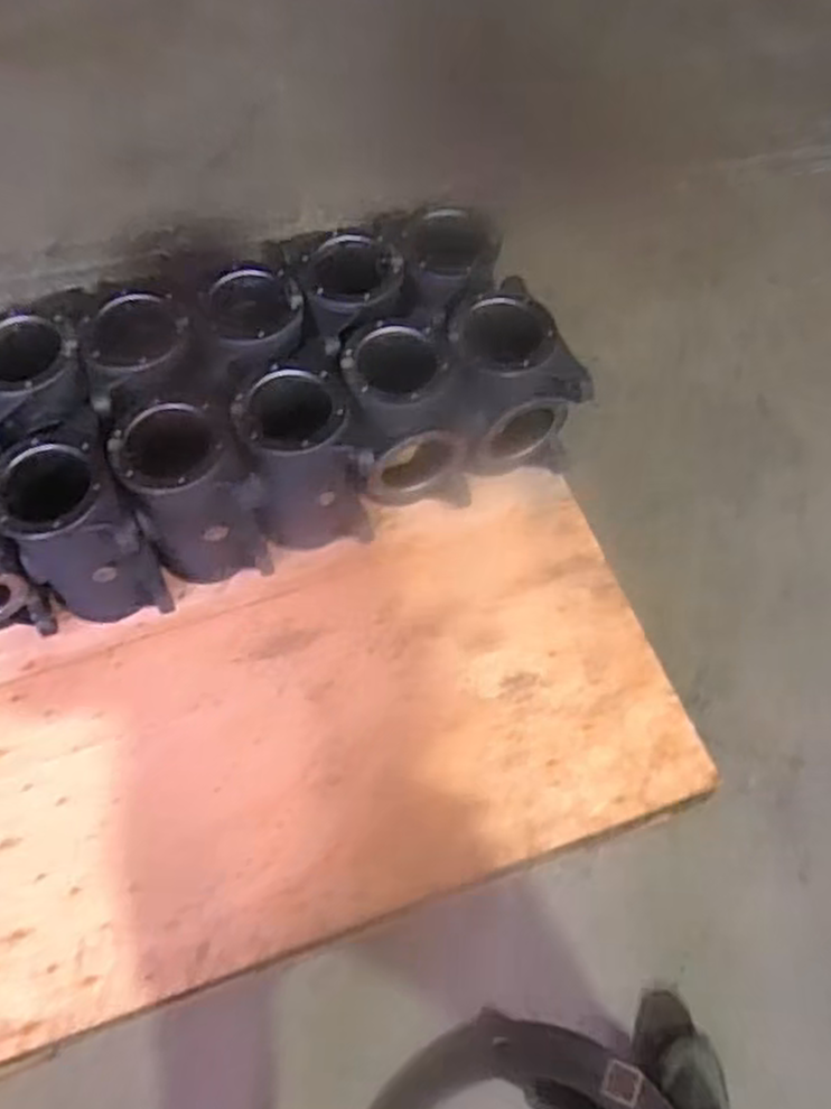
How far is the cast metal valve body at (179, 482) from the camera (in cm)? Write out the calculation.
Edges: (150, 403), (234, 576)
True size ≈ 28.2 cm
Apparent size = √((234 - 150)² + (576 - 403)²) = 192 px
Focal length ≈ 880 px
Distance from the camera = focal length · true size / apparent size = 880 · 28.2 / 192 = 129.2 cm
